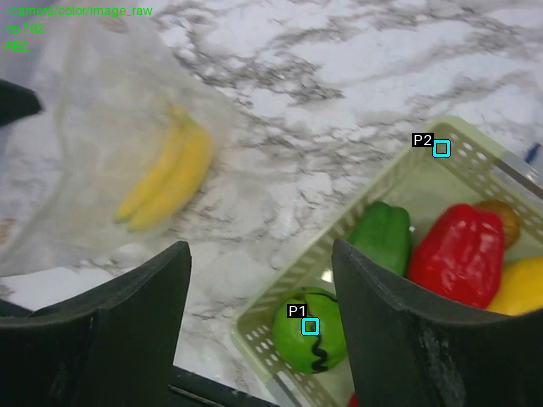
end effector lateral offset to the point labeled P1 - 4.0 cm to the right.
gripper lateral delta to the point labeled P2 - 17.9 cm to the right.
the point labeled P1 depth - 29.9 cm.
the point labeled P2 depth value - 33.9 cm.
